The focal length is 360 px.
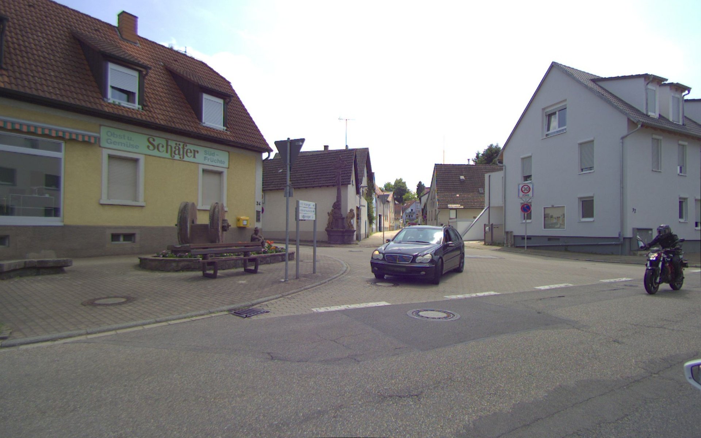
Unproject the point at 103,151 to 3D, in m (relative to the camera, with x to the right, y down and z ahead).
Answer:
(-8.58, -2.31, 12.35)

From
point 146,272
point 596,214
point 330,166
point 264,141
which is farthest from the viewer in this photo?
point 330,166

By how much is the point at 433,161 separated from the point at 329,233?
28.3 meters

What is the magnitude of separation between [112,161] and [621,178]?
23.0 m

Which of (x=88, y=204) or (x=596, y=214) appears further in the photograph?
(x=596, y=214)

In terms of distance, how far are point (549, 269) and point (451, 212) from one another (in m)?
34.1

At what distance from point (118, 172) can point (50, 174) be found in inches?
143

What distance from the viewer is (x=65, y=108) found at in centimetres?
1154

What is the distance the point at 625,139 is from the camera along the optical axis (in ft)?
60.4

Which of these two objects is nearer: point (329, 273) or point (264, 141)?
point (329, 273)

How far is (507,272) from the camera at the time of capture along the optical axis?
10721mm

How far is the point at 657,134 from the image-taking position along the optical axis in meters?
19.6

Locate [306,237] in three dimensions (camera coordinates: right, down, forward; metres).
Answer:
(-3.47, 1.12, 26.78)

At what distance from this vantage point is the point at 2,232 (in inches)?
410

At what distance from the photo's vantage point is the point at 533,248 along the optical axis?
21.6m

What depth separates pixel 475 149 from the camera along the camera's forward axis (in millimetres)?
64708

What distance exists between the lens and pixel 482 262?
43.4ft

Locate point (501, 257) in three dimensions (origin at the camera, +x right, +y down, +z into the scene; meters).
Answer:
(6.30, 1.46, 15.22)

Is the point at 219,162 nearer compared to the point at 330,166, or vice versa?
the point at 219,162

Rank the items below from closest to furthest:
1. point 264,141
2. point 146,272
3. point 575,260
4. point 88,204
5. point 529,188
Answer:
point 146,272
point 88,204
point 575,260
point 264,141
point 529,188

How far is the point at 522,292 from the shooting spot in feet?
25.1

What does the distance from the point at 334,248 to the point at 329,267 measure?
26.5 ft

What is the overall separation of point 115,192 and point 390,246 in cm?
1032
